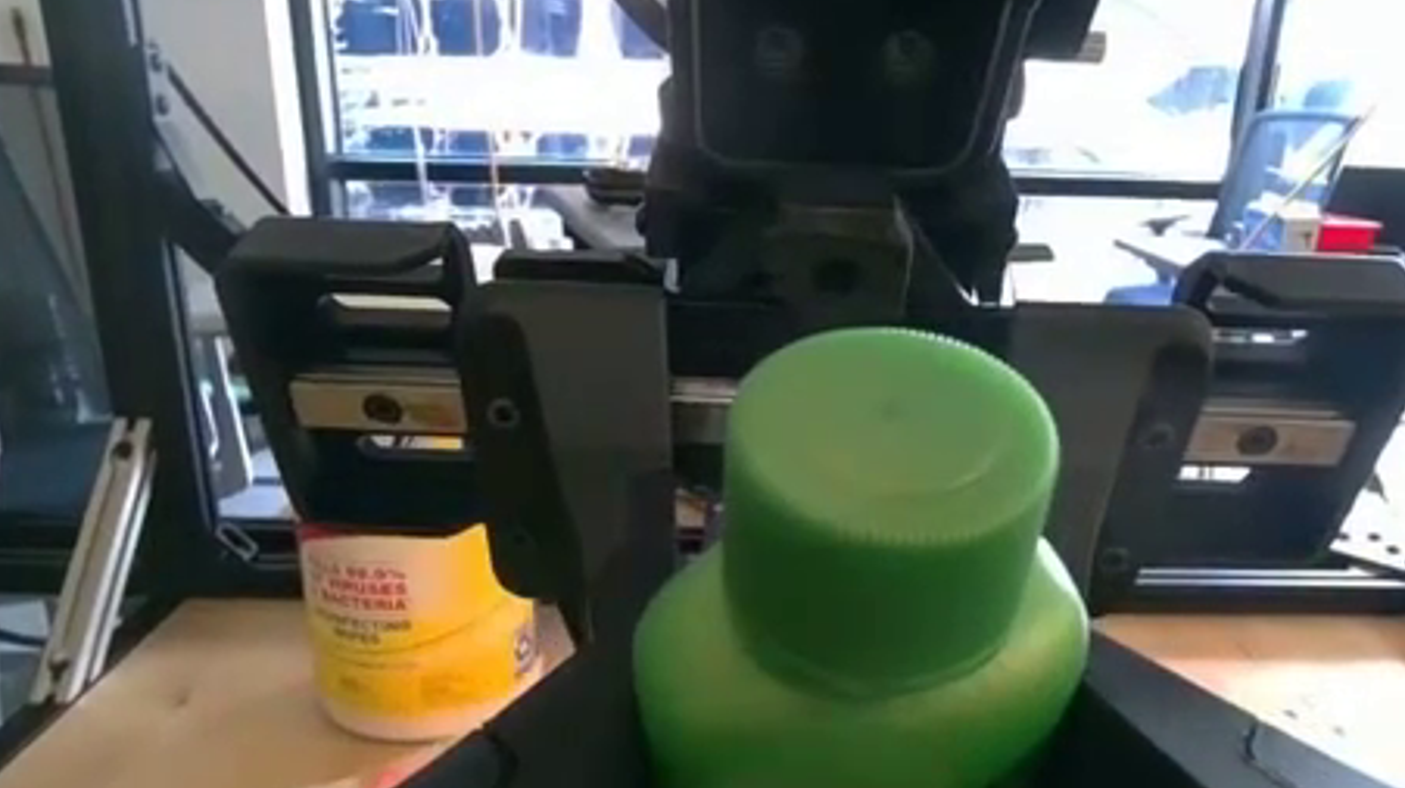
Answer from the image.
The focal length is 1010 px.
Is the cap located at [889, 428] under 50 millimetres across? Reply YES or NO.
YES
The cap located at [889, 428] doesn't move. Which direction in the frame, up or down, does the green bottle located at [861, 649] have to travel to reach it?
Up
